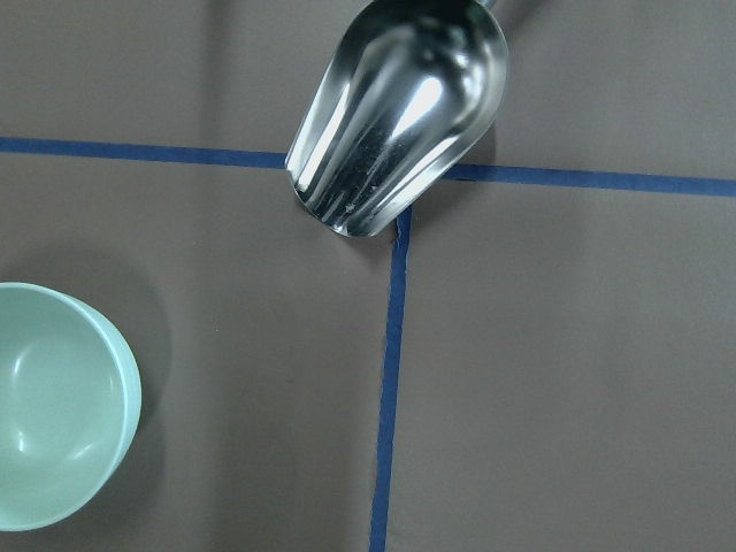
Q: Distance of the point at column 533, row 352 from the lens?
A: About 12.7 in.
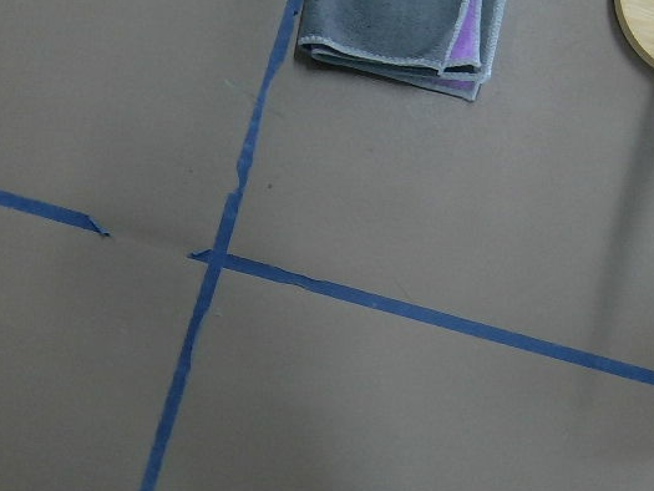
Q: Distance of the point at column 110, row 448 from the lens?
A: About 15.4 in.
